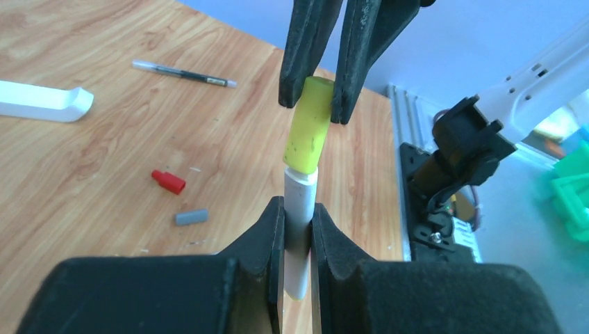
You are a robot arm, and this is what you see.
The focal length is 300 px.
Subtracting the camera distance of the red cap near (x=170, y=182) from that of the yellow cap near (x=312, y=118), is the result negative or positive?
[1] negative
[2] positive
1
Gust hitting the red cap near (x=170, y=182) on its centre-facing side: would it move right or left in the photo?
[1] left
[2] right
1
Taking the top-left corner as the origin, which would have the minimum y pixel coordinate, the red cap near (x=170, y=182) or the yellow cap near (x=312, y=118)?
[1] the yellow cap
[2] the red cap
1
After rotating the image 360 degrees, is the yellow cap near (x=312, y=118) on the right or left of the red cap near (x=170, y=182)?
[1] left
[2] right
2
